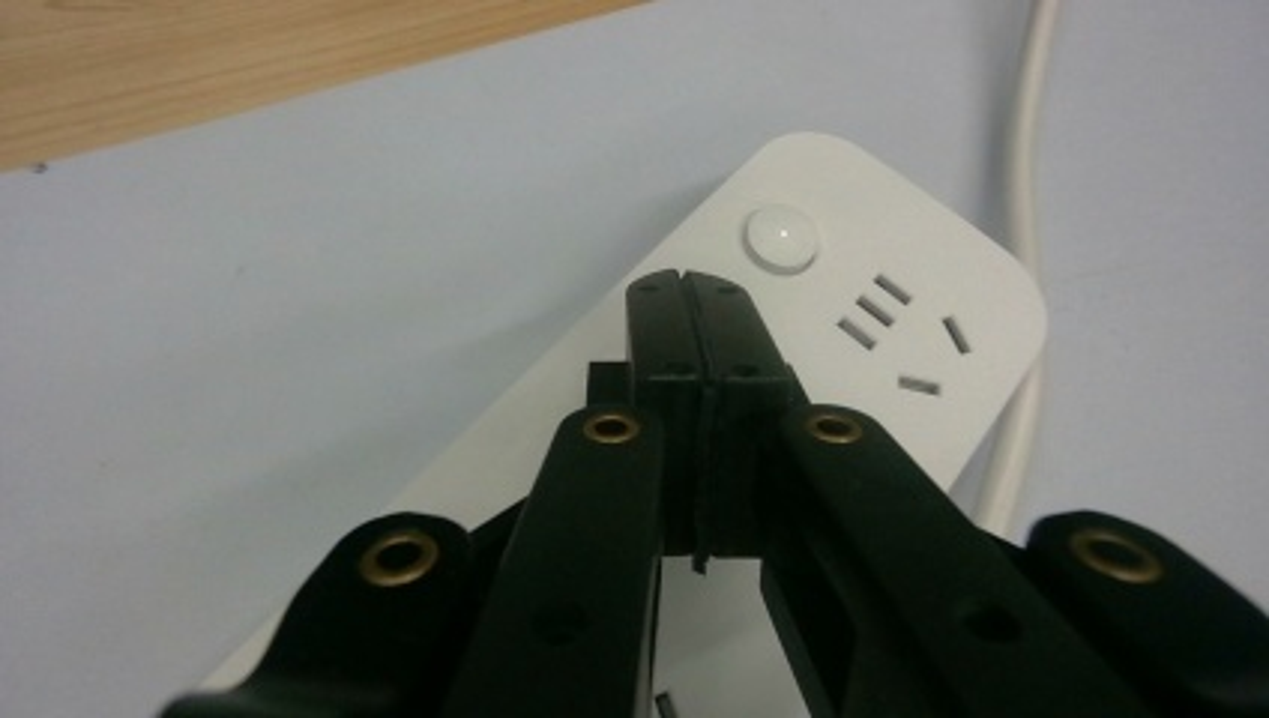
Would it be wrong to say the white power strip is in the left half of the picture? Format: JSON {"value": "yes"}
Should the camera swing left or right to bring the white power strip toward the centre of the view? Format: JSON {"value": "right"}
